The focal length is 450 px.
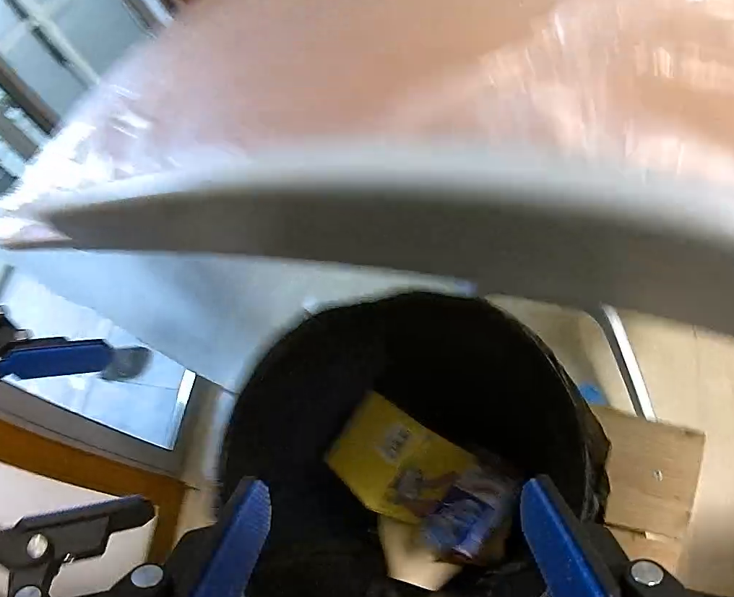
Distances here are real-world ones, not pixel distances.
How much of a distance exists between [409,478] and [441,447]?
0.035 meters

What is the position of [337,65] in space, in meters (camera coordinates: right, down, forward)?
(-0.014, -0.098, 0.168)

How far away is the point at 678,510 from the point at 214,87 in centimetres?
52.7

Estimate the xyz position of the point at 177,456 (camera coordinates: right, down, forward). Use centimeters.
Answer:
(-50.1, 38.8, 102.9)

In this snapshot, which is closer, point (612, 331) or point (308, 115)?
point (308, 115)

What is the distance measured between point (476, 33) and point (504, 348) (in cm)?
19.9

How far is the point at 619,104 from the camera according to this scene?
0.107 m

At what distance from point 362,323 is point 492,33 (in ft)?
0.693

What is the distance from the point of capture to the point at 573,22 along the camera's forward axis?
0.141m

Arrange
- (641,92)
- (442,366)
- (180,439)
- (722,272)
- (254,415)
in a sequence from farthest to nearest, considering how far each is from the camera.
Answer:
(180,439)
(442,366)
(254,415)
(641,92)
(722,272)

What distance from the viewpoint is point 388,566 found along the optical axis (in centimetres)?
32.5

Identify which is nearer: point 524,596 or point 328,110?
point 328,110

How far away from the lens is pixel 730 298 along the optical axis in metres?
0.079

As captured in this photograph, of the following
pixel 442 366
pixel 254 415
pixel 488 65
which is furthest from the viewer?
pixel 442 366

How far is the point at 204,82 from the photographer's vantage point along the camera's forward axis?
0.216 meters

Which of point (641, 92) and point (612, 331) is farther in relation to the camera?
point (612, 331)

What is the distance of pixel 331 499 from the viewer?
344 millimetres

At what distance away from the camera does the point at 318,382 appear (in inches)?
12.97

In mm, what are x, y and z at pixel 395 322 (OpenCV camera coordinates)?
(20, 17, 313)

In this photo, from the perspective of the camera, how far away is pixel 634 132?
0.099 m

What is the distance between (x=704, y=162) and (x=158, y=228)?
0.191 meters

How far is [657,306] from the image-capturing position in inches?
3.85

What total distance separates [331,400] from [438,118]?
26.0 centimetres
